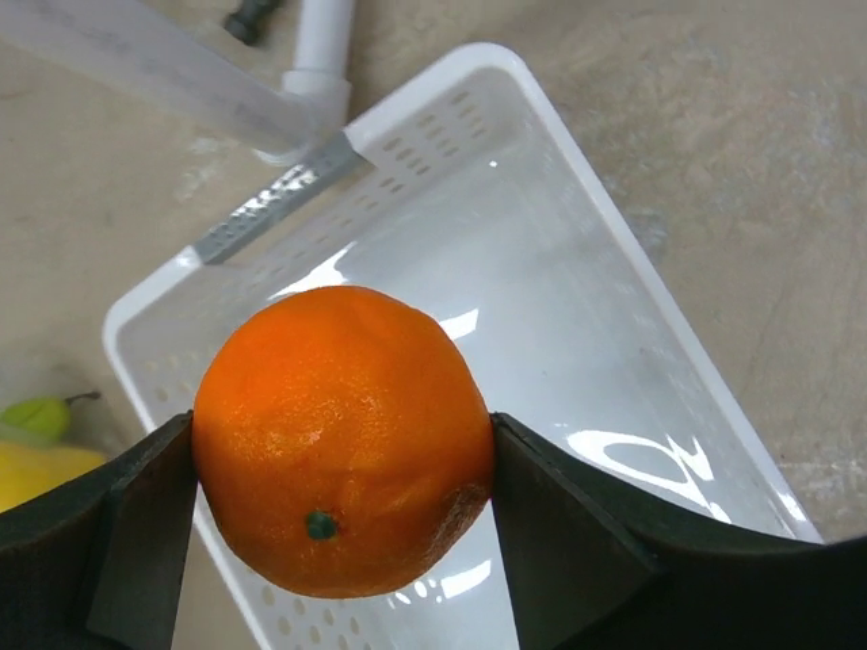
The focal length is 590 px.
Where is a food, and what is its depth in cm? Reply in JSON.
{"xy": [343, 429], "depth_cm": 11.4}
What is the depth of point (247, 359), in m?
0.128
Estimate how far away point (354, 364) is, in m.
0.120
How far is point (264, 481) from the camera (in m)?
0.117
